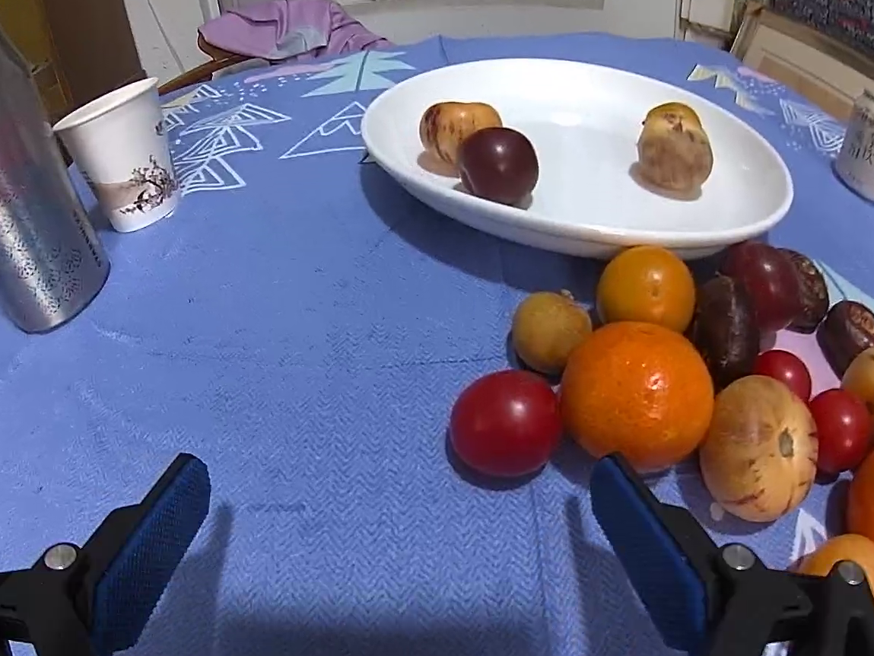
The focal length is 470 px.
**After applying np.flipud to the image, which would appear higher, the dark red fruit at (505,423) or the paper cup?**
The dark red fruit

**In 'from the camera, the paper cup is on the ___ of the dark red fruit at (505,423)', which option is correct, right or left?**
Left

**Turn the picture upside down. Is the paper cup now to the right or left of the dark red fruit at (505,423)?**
Right

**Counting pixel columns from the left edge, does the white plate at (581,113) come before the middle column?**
No

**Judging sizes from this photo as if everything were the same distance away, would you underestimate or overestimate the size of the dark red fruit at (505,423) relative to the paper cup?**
Overestimate

